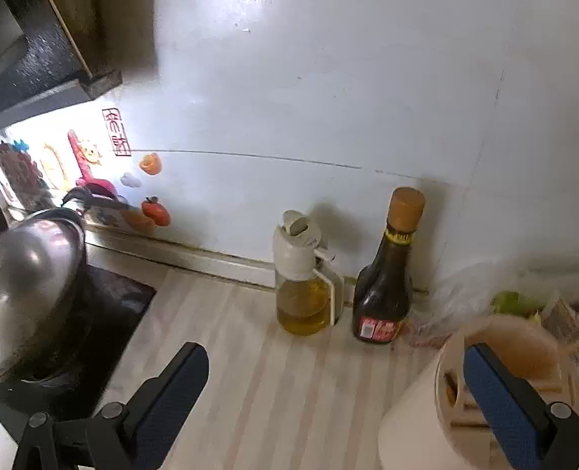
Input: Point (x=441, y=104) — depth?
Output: 24.0 cm
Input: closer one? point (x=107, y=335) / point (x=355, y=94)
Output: point (x=355, y=94)
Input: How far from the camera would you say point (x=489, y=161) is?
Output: 25.7 cm
